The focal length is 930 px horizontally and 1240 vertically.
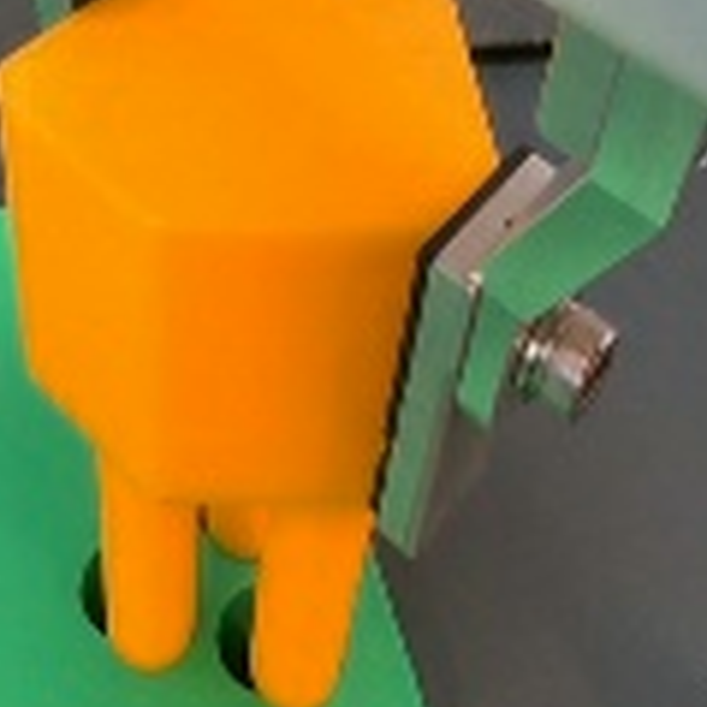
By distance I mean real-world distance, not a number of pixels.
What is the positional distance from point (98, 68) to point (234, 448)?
43 mm

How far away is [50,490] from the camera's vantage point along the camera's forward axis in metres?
0.210

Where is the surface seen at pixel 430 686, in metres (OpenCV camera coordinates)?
(0.021, 0.069, 0.256)

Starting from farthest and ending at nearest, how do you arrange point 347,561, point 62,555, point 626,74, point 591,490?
1. point 591,490
2. point 62,555
3. point 347,561
4. point 626,74

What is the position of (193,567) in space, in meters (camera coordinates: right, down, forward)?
(-0.030, 0.030, 0.173)

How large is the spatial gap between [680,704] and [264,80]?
199mm

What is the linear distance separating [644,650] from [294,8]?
19.3 cm

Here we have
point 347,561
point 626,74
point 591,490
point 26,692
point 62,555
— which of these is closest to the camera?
point 626,74

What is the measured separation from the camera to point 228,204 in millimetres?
114

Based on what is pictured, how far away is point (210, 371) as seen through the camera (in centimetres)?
12.2

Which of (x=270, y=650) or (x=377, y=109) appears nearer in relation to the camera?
(x=377, y=109)

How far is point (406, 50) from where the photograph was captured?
0.442ft

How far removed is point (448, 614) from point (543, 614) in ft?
0.092

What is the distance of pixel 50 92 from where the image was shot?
0.397 ft

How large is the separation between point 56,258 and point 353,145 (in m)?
0.042

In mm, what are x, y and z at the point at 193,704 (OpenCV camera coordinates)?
(-33, 54, 185)

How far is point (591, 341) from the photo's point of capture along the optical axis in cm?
11.1

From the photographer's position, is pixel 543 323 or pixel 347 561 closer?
pixel 543 323

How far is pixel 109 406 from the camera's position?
131 mm

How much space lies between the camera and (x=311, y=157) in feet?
0.395

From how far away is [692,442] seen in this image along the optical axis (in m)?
0.326

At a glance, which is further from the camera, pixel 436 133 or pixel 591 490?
pixel 591 490

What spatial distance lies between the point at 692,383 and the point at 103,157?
0.271 metres
